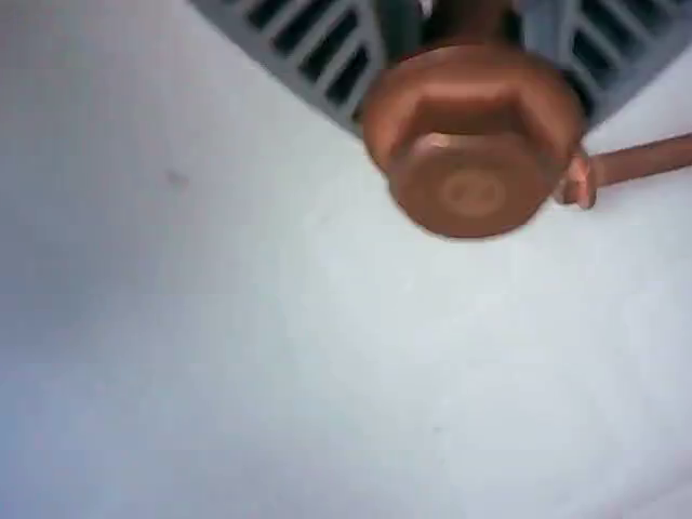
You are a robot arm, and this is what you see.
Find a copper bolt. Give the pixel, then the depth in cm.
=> <470, 151>, 7 cm
